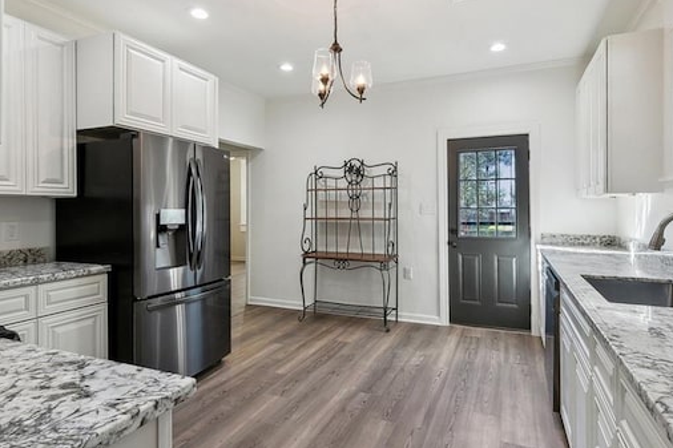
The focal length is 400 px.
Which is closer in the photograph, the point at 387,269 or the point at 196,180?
the point at 196,180

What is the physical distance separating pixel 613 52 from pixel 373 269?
3021mm

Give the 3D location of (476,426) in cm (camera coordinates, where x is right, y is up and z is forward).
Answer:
(83, -119, 238)

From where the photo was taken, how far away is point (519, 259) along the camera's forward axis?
13.4ft

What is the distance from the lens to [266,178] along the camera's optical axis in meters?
5.30

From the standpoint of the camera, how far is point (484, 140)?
422 centimetres

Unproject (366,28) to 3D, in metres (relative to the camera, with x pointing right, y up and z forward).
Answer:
(0.24, 1.57, 3.19)

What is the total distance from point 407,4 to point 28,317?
3.06 meters

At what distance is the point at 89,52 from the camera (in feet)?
8.89

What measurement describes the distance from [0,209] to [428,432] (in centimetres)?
305

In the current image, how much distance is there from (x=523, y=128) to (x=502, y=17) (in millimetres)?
1351

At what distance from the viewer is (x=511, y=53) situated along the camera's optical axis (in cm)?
370

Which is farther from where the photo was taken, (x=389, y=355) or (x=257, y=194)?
(x=257, y=194)

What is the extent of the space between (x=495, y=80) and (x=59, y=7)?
3.88 meters

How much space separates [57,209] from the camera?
9.45 ft

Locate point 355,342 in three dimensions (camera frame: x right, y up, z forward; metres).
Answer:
(0.19, -1.14, 3.88)

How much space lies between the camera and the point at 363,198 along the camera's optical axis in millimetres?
4739

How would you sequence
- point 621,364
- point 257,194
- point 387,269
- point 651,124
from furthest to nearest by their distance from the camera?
point 257,194, point 387,269, point 651,124, point 621,364

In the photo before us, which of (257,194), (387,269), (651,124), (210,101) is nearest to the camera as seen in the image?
(651,124)

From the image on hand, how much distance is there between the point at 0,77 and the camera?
695 mm

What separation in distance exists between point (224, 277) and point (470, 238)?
2565 millimetres

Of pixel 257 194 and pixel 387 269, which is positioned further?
pixel 257 194

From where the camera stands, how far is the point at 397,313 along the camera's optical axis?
181 inches
